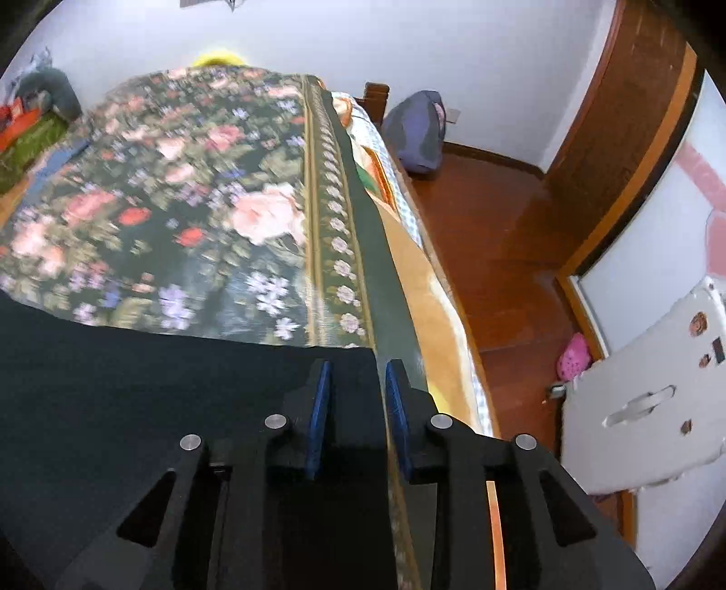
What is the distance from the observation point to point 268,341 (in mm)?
154

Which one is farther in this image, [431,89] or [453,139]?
[453,139]

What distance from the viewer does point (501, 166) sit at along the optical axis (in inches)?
61.02

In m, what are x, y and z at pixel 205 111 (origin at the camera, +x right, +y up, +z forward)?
(-0.222, 0.283, 0.301)

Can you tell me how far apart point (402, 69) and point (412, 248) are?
54.11 inches

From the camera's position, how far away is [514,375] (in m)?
0.755

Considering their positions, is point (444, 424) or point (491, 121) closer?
point (444, 424)

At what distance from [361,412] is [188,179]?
0.844ft

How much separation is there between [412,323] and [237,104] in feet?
1.254

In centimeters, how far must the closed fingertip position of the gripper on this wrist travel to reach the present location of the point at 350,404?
1.8

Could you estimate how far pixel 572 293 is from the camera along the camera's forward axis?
903mm

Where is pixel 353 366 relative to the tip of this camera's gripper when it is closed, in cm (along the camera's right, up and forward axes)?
(-0.2, 0.1, 2.1)

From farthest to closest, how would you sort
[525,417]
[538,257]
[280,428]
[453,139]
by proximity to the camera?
1. [453,139]
2. [538,257]
3. [525,417]
4. [280,428]

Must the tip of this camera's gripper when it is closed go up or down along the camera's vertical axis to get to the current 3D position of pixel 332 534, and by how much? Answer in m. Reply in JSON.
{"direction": "down", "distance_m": 0.069}

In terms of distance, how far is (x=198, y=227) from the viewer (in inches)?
7.15

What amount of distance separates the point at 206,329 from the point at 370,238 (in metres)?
0.134

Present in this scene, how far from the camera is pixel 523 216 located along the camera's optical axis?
1.249m

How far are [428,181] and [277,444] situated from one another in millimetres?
1381

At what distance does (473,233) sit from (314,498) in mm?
1167

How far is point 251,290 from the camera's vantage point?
0.541 ft

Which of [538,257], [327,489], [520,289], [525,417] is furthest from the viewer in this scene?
[538,257]

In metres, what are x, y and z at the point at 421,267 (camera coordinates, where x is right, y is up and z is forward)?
(0.055, 0.028, 0.226)

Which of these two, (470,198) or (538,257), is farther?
(470,198)

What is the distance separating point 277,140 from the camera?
0.822ft

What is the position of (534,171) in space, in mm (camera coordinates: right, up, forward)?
(1325, 957, 1593)

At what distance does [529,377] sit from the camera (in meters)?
0.756

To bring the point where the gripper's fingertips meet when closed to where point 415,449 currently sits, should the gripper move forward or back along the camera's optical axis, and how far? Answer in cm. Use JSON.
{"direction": "back", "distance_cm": 5.8}
